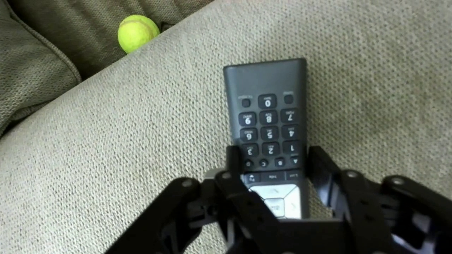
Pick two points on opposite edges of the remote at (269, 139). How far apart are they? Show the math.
Physical span ≈ 4.5 cm
Endpoints: (232, 141), (306, 138)
Span in the image = √((306 - 232)² + (141 - 138)²) = 74 px
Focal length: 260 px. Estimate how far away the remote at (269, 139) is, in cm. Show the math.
Depth = focal length · physical span / span in the image = 260 · 4.5 / 74 = 15.8 cm
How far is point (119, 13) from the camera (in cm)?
37.5
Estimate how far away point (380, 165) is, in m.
0.176
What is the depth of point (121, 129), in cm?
20.6
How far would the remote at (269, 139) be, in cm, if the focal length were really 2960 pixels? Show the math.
Depth = focal length · physical span / span in the image = 2960 · 4.5 / 74 = 180.0 cm
